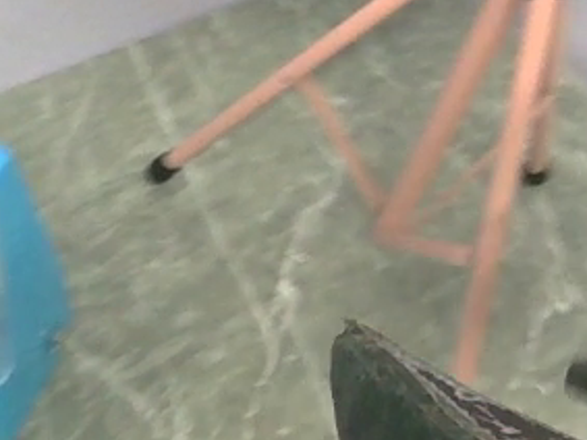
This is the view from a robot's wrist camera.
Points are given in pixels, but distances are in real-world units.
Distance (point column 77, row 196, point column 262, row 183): 5.7 inches.
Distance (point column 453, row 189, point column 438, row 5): 9.2 inches.
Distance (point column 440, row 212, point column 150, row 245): 9.1 inches.
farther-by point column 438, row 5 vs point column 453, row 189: 5.8 inches.
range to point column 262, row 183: 27.9 inches.
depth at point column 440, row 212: 28.8 inches.
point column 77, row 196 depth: 26.0 inches.
